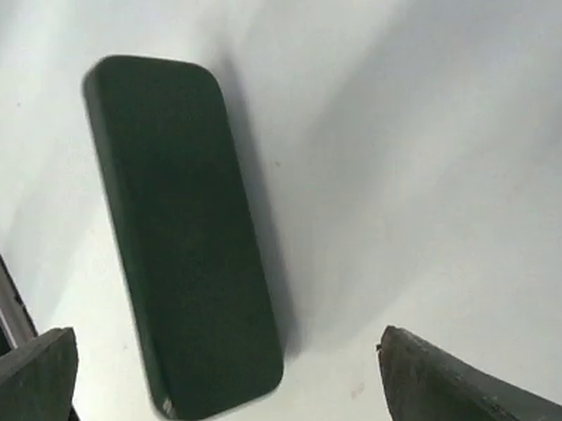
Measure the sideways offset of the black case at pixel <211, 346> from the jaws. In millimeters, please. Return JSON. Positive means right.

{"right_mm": -8}

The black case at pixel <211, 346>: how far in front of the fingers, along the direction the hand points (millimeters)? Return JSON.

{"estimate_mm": 52}

